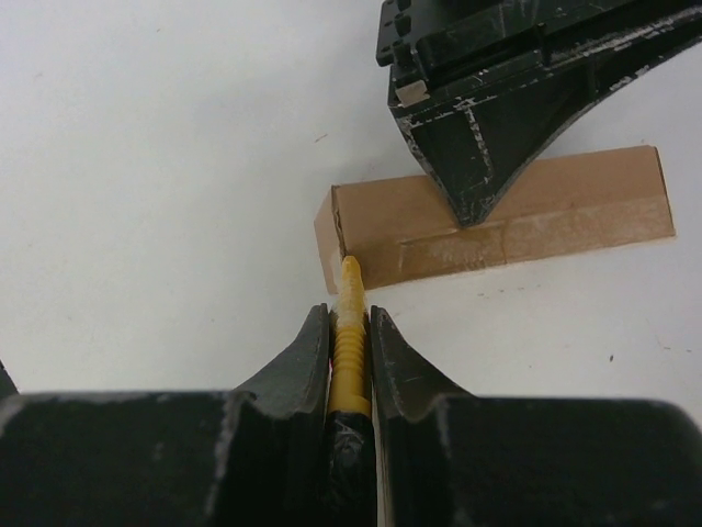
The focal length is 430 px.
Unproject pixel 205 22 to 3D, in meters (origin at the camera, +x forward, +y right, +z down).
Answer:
(0.285, -0.101, -0.163)

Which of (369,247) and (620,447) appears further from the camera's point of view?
(369,247)

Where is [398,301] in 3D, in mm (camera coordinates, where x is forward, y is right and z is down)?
(293, 29, 24)

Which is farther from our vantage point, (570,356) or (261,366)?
(570,356)

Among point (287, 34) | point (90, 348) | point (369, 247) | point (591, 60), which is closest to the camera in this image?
point (591, 60)

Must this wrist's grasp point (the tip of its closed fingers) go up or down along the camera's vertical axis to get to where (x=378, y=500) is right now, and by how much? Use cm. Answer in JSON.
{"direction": "down", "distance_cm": 3.2}

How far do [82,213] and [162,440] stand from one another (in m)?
0.282

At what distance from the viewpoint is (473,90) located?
5.25 inches

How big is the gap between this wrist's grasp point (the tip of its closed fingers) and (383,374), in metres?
0.063

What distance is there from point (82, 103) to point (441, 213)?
236mm

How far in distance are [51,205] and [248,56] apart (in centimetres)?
15.8

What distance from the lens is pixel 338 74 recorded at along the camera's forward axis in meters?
0.297

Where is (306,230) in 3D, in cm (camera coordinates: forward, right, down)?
(28.6, -3.3, -2.4)

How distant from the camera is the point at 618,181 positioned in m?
0.222

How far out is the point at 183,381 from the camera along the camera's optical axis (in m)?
0.267

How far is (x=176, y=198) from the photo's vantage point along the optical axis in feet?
0.898

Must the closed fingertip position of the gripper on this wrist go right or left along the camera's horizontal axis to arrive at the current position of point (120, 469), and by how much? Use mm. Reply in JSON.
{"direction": "left", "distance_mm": 16}

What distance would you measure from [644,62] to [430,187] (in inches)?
3.72

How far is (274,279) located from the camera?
0.280 metres

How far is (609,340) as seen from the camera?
31.6 centimetres

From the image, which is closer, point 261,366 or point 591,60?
point 591,60

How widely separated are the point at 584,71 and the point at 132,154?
25.5 centimetres

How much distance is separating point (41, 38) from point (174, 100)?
8.8 centimetres

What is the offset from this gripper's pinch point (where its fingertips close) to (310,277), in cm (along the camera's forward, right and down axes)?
(13.5, -2.9, -1.0)

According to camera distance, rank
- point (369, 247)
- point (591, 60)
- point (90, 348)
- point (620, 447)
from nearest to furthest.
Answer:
1. point (620, 447)
2. point (591, 60)
3. point (369, 247)
4. point (90, 348)

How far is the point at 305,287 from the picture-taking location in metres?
0.283

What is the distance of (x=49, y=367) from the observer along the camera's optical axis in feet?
0.838
